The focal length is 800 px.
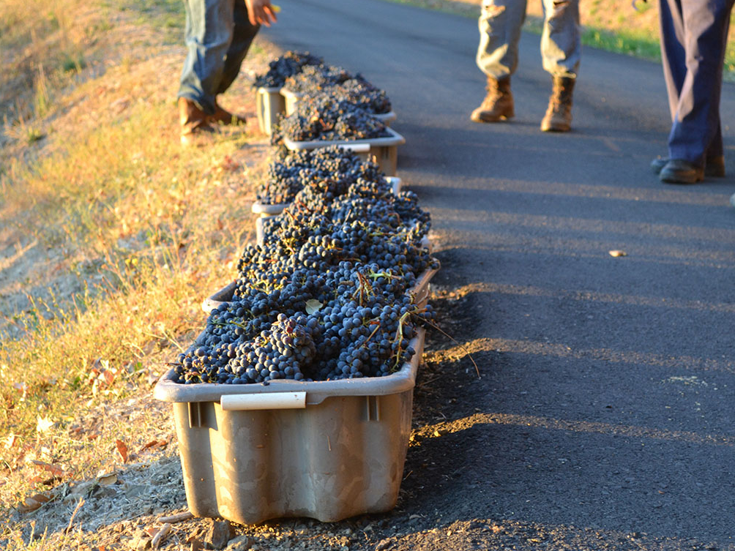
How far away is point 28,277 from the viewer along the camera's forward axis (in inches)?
262

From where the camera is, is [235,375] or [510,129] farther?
[510,129]

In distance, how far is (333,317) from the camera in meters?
2.62

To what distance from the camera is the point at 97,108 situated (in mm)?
10022

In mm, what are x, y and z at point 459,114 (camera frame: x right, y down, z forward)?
(884, -1552, 7720)

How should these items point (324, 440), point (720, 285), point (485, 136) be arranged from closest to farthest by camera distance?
point (324, 440)
point (720, 285)
point (485, 136)

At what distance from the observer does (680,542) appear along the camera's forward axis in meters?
2.29

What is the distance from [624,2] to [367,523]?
19.5 metres

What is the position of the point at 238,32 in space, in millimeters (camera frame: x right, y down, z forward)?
(-1141, -2146, 7024)

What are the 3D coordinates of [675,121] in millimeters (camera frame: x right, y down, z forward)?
(2164, -1081, 5670)

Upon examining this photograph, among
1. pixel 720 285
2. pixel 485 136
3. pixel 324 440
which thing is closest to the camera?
pixel 324 440

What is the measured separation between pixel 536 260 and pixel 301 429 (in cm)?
245

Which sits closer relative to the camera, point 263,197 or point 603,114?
point 263,197

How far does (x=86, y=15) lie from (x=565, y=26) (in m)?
9.93

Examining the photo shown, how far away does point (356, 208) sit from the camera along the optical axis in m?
3.48

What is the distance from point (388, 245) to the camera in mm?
3178

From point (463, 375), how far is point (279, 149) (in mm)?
2786

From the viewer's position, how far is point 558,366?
3354mm

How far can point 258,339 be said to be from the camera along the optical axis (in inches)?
99.0

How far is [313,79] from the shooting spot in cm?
654

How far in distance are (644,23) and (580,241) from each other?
47.8 feet

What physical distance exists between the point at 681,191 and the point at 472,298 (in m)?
2.38
